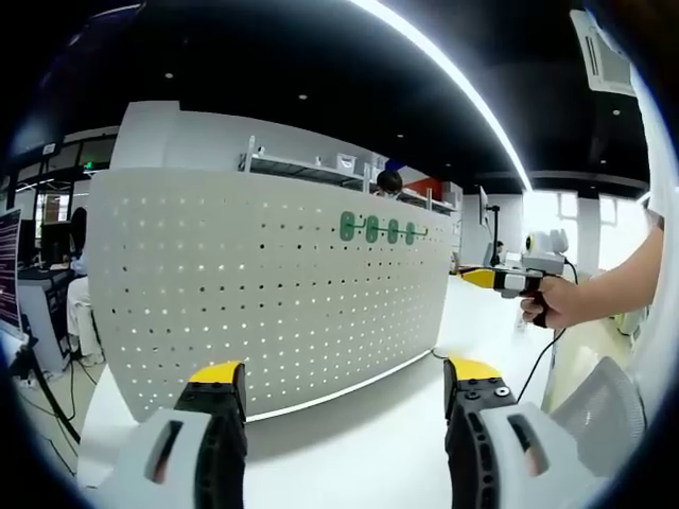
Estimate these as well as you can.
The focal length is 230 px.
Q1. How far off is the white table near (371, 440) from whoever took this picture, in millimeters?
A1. 262 millimeters.

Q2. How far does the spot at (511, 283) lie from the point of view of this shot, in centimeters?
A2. 25.7 centimeters.

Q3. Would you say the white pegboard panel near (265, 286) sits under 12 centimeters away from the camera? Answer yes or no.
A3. No.

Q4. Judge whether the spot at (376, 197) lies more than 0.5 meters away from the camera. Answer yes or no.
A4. No.

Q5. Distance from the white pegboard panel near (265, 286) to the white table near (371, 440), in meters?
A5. 0.285 meters.

